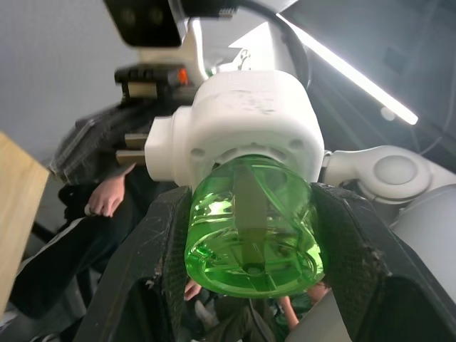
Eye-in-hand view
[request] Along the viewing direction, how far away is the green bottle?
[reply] 8.1 cm
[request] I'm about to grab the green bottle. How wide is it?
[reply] 3.9 cm
